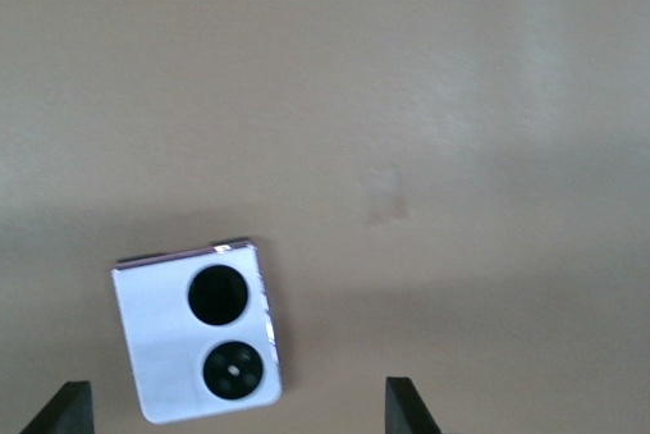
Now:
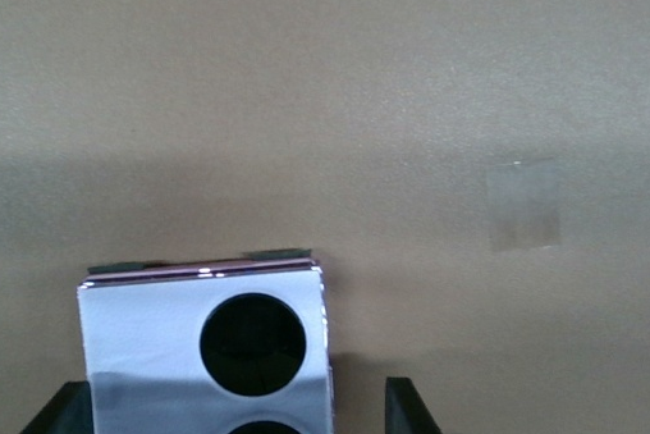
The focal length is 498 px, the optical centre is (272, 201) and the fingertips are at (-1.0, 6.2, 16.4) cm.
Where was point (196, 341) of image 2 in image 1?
[185, 296]
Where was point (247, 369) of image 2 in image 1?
[216, 310]
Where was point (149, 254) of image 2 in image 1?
[151, 249]
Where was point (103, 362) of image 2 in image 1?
[132, 314]
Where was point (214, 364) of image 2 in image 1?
[197, 309]
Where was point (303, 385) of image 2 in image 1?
[251, 318]
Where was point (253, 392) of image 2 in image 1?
[221, 324]
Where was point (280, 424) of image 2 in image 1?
[239, 342]
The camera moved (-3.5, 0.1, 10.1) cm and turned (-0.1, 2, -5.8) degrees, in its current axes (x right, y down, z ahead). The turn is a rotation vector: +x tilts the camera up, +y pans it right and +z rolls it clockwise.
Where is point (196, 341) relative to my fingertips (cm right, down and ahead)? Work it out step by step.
Same point in image 1: (185, 296)
Lens distortion: small
Corrected for the turn = (185, 296) rotated by (0.1, -2, 5.8) degrees = (158, 286)
Disparity in y = 286 - 341 = -55 px
Pixels from centre = 286 - 201 = 85 px
Depth = (focal length · move down - pixels from centre · move ahead) / disparity = (498 · 0.1 - 85 · 10.1) / (-55) = (49.8 - 858.5) / (-55) = -808.7 / (-55) = 14.7 cm
Right of the camera = (x - centre x) · depth / focal length = (196 - 272) · 14.7 / 498 = -2.2 cm
Down from the camera = (y - centre y) · depth / focal length = (341 - 201) · 14.7 / 498 = 4.1 cm
From the fingertips = (right, down, depth) - fingertips = (-2.2, 4.1, 14.7) - (-1.0, 6.2, 16.4) = (-1.2, -2.1, -1.7) cm
Between the fingers? no
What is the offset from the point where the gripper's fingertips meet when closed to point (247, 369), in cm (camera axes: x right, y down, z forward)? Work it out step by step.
Same point in image 1: (216, 310)
Lens distortion: small
Corrected for the turn = (216, 310) rotated by (0.1, -2, 5.8) degrees = (188, 303)
Disparity in y = 303 - 369 = -66 px
Pixels from centre = 303 - 201 = 102 px
Depth = (focal length · move down - pixels from centre · move ahead) / disparity = (498 · 0.1 - 102 · 10.1) / (-66) = (49.8 - 1030.2) / (-66) = -980.4 / (-66) = 14.9 cm
Right of the camera = (x - centre x) · depth / focal length = (247 - 272) · 14.9 / 498 = -0.7 cm
Down from the camera = (y - centre y) · depth / focal length = (369 - 201) · 14.9 / 498 = 5.0 cm
From the fingertips = (right, down, depth) - fingertips = (-0.7, 5.0, 14.9) - (-1.0, 6.2, 16.4) = (0.3, -1.2, -1.5) cm
Between the fingers? maybe
